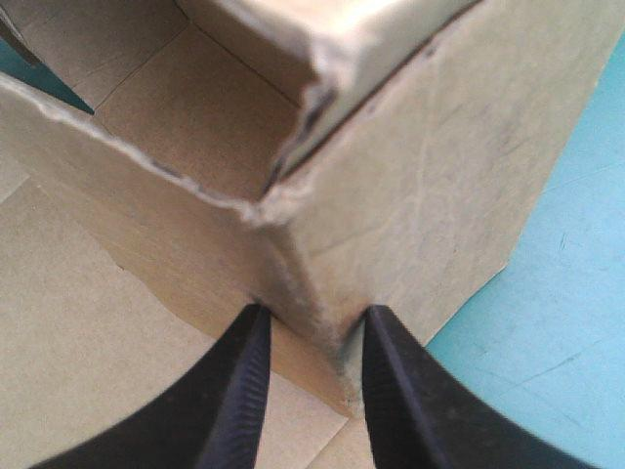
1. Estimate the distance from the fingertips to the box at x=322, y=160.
2.5 in
